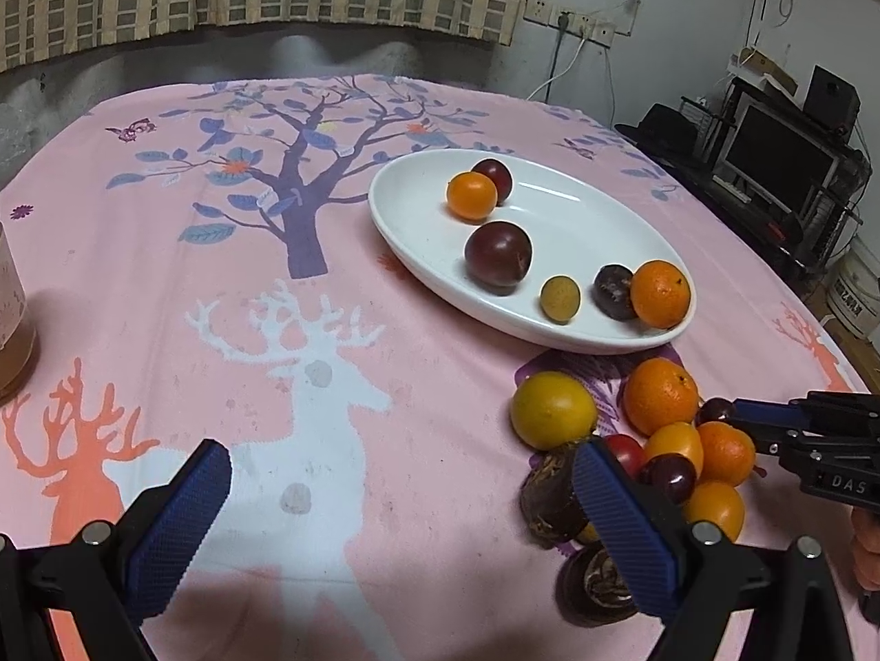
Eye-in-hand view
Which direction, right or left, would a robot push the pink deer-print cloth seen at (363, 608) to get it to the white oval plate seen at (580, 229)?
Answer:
right
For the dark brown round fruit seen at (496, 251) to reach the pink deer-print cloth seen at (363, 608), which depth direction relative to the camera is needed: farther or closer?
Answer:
closer
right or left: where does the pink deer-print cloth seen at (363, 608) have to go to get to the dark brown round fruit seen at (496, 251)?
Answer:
right
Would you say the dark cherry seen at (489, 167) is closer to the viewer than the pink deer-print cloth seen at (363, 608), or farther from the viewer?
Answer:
farther
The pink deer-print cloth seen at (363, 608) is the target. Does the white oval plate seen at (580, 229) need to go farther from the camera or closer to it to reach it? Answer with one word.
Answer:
closer
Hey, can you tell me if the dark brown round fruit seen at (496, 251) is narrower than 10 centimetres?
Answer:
yes
